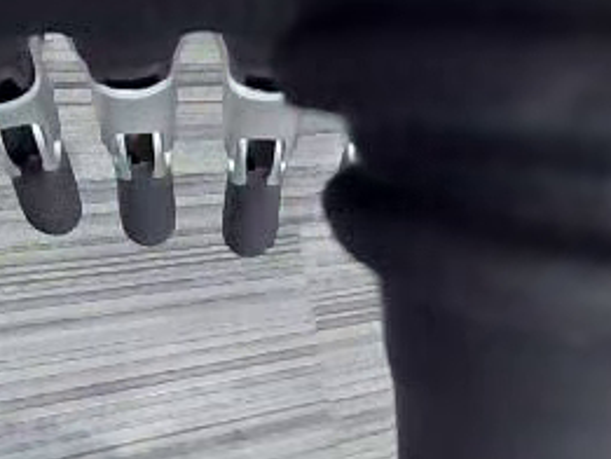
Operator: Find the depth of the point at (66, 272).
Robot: 61.6cm
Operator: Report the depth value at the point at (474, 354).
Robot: 6.0cm
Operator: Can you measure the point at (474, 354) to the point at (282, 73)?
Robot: 2.9cm
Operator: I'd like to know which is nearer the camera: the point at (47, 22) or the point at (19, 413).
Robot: the point at (47, 22)
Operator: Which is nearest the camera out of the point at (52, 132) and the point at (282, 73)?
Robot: the point at (282, 73)
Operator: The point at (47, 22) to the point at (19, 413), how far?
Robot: 54.4cm
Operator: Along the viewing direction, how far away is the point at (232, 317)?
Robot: 70.3cm
